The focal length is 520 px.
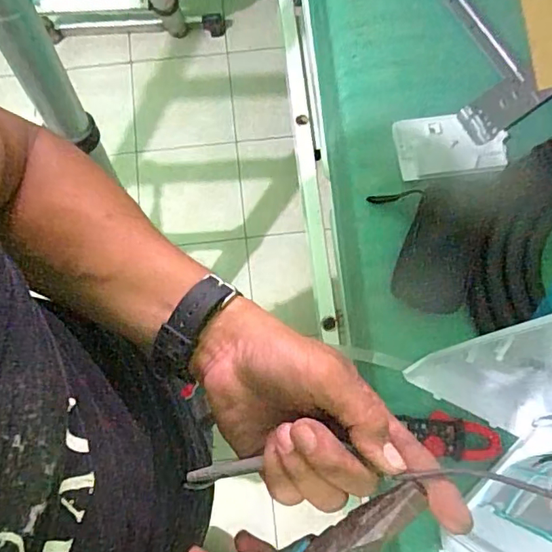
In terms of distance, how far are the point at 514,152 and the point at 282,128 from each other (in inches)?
32.06

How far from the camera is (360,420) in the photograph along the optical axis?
0.27m

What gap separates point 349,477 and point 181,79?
1.53 m

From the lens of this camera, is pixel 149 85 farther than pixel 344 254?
Yes

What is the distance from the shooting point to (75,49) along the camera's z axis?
1623 mm

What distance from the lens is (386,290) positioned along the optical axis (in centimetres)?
79.3

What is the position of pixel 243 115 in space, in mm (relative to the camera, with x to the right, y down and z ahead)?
(-95, -467, 1513)

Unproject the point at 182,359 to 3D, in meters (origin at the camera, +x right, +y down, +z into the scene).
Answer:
(-0.058, 0.052, 0.324)

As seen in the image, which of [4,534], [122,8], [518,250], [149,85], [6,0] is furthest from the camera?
[149,85]

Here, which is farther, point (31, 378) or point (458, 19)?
point (458, 19)

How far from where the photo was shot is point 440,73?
31.50 inches

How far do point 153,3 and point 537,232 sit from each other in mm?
1151

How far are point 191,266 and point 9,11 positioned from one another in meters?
0.40

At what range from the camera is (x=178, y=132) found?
1538mm

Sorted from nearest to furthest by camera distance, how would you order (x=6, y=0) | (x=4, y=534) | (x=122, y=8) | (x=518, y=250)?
(x=4, y=534)
(x=6, y=0)
(x=518, y=250)
(x=122, y=8)

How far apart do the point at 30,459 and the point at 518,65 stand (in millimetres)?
881

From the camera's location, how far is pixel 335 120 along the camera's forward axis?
0.82m

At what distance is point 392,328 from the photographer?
78.1 centimetres

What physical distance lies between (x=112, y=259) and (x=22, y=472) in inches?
6.12

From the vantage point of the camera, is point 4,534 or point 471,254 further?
point 471,254

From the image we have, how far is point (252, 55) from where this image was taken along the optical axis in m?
1.55

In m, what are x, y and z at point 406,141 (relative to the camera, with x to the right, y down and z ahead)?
(0.199, -0.205, 0.795)

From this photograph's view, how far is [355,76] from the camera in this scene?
0.81 m
